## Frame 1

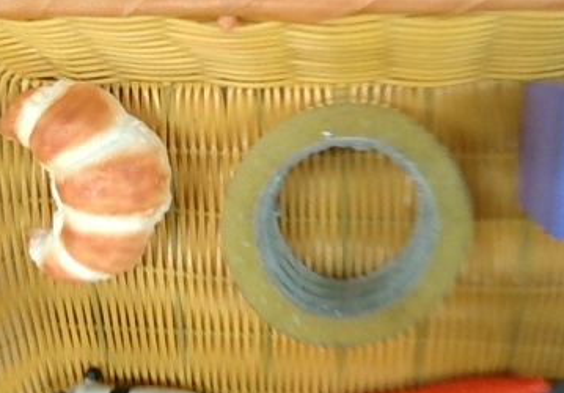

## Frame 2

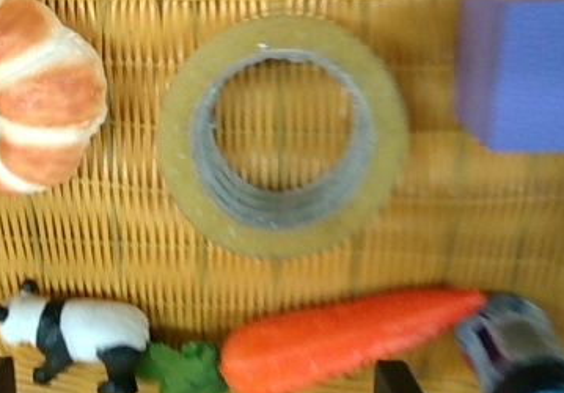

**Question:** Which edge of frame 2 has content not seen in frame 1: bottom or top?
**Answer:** bottom

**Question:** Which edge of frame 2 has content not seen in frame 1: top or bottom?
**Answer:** bottom

